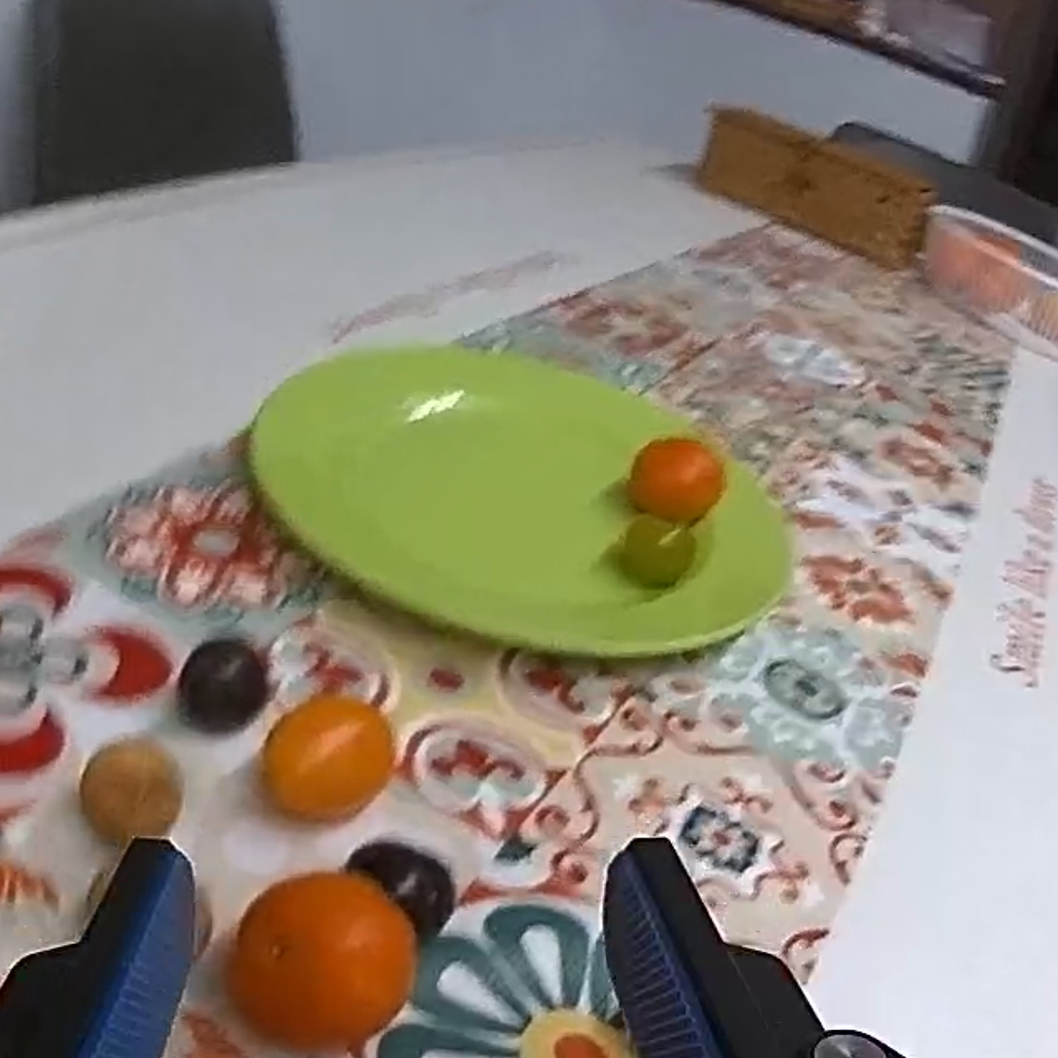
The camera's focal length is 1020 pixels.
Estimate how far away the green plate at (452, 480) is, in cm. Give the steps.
Physical size ≈ 21.5 cm
Edge pixels: (258, 415), (781, 589)
Size in pixels = √((781 − 258)² + (589 − 415)²) = 551 px
Distance = focal length × physical size ÷ size in pixels = 1020 × 21.5 ÷ 551 = 39.8 cm
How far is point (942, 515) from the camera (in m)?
0.495
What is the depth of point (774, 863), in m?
0.283
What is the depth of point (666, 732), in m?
0.323
